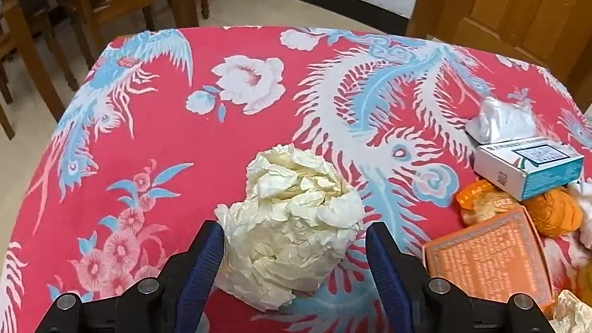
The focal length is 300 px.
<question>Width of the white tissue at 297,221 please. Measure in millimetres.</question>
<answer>Approx. 47 millimetres.</answer>
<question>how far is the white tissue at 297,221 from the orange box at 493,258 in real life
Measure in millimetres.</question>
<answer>Approx. 81 millimetres.</answer>
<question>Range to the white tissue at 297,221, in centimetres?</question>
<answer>Approx. 11.4 centimetres.</answer>
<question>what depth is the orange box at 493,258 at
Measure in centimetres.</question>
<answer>Approx. 9.3 centimetres.</answer>
